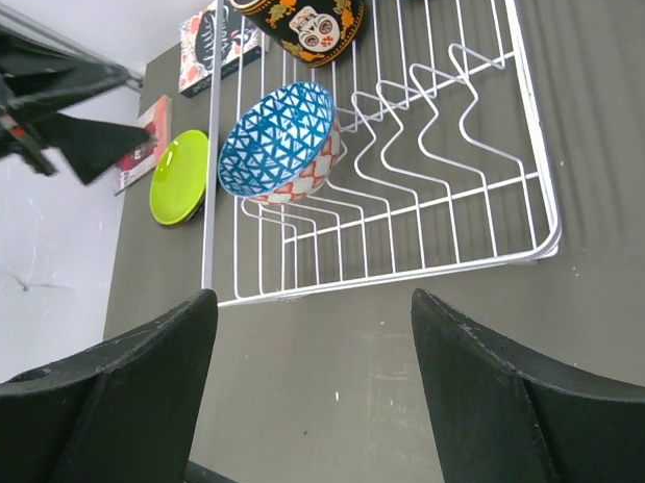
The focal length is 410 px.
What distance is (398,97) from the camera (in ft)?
1.385

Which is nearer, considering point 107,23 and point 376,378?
point 376,378

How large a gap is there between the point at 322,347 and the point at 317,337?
12mm

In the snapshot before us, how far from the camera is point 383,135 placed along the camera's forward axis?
42.9 cm

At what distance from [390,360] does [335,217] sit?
0.535 ft

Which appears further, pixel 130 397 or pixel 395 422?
pixel 395 422

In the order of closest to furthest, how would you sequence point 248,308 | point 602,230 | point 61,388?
point 61,388 → point 602,230 → point 248,308

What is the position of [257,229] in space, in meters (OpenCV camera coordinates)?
(-0.083, -0.015, 0.530)

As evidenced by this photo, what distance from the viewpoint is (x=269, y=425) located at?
46.0 cm

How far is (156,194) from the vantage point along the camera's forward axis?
656mm

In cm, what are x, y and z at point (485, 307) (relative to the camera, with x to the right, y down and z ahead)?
(13.4, 5.5, 33.5)

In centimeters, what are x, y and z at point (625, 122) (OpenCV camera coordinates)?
(22.1, -8.7, 29.3)

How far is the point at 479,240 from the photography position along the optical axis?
0.345 metres

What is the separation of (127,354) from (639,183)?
0.335m

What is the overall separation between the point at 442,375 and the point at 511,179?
27.2 cm

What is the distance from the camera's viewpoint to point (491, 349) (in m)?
0.090

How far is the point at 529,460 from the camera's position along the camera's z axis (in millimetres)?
66

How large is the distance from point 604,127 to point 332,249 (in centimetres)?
26.3

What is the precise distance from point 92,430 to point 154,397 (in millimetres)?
25

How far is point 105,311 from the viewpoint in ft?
2.771

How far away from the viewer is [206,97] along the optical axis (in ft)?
2.199

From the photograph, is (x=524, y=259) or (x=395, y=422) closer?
(x=524, y=259)

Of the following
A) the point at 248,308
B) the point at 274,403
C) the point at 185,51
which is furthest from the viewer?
the point at 185,51
